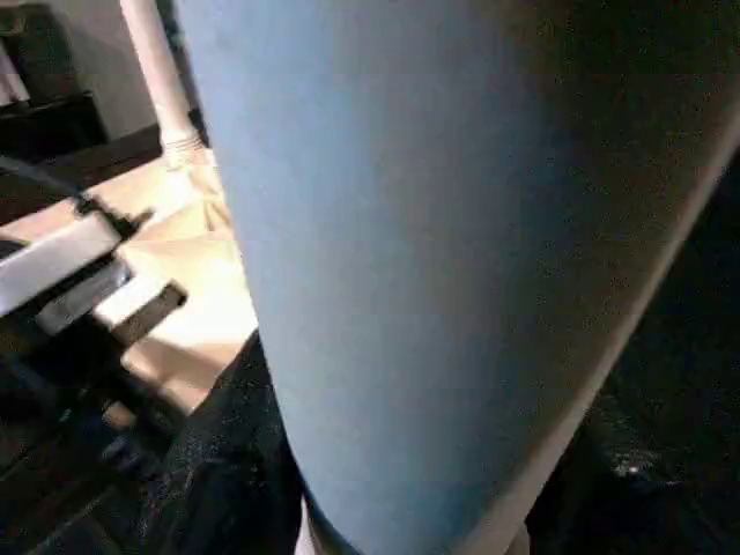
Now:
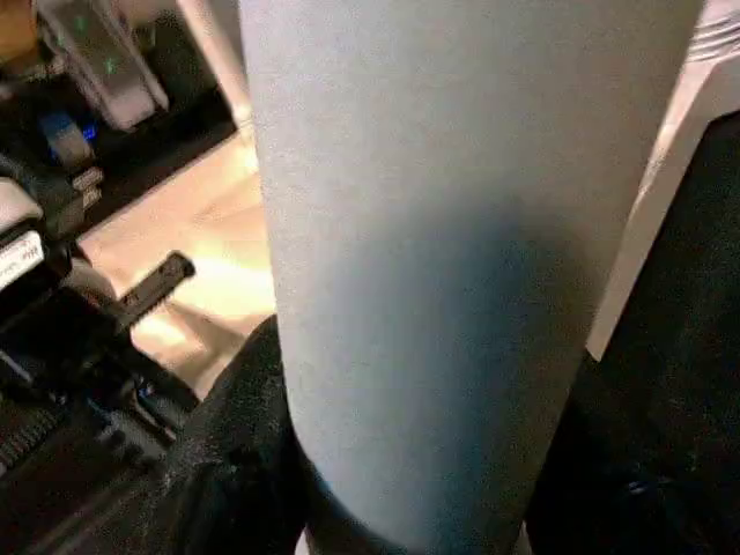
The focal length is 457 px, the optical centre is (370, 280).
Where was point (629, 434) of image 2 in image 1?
on the gripper
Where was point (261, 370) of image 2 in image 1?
on the gripper
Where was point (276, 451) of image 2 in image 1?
on the gripper
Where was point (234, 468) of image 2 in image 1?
on the gripper
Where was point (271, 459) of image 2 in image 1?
on the gripper
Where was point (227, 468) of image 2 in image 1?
on the gripper
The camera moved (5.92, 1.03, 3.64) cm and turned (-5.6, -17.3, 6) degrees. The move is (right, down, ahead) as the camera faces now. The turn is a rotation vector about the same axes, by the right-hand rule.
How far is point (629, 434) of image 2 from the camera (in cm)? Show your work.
In image 1: it moves with the camera, so can't triangulate
Depth by eye: about 6.9 cm
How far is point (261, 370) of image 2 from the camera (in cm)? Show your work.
In image 1: it moves with the camera, so can't triangulate
Depth by eye: about 7.8 cm
